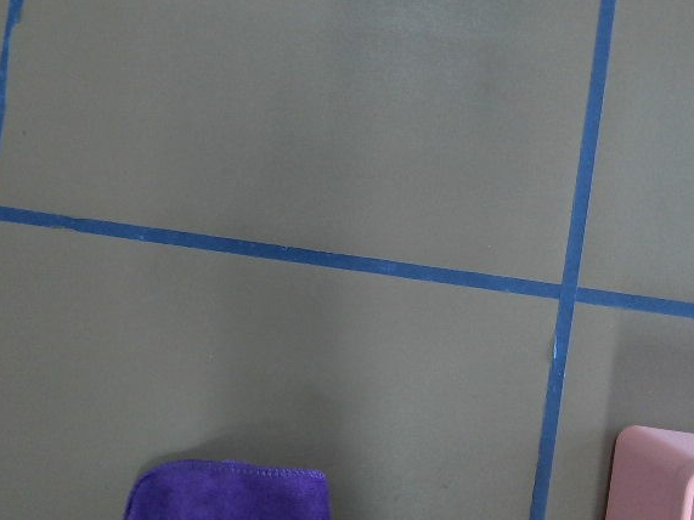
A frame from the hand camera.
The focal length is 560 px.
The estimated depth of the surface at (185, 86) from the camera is 0.383 metres.
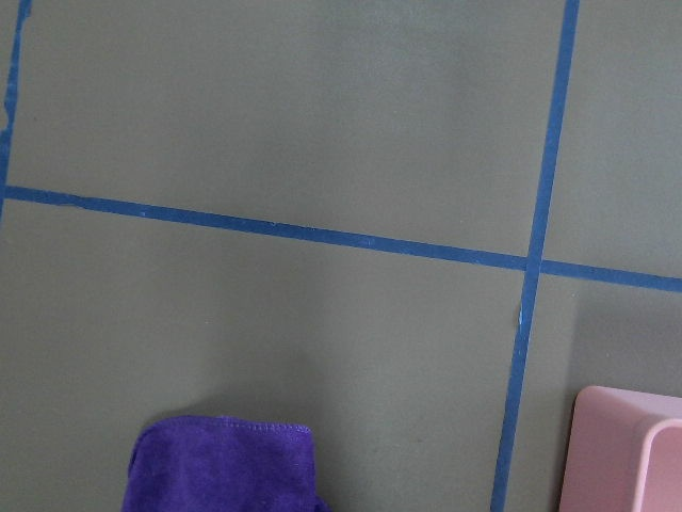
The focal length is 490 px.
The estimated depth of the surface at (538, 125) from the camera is 0.356 metres.
